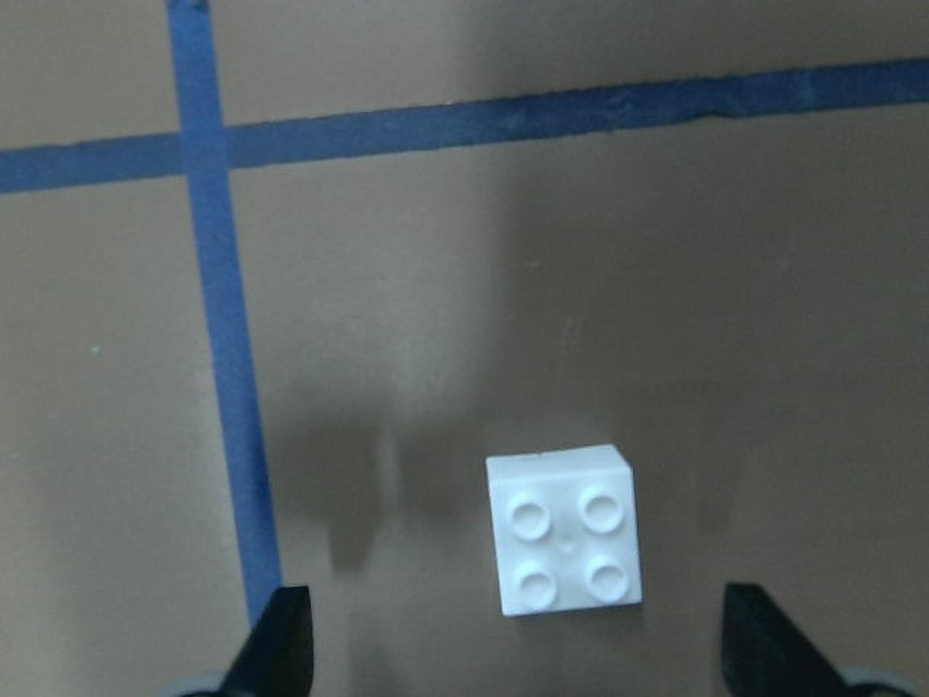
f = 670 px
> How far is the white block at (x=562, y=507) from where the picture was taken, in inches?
Roughly 6.0 in.
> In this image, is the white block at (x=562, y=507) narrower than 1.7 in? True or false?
True.
